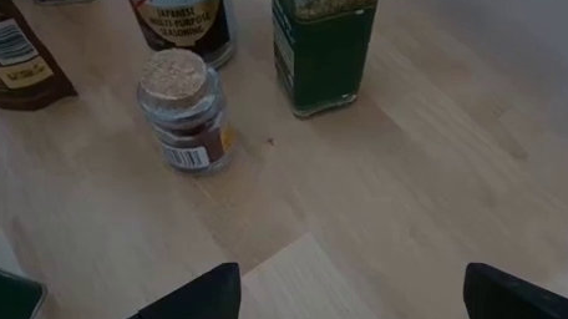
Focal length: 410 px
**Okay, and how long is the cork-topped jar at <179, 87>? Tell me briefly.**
The longest measurement of the cork-topped jar at <179, 87> is around 0.064 m.

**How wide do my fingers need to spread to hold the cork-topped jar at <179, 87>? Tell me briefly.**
The breadth of the cork-topped jar at <179, 87> is about 0.037 m.

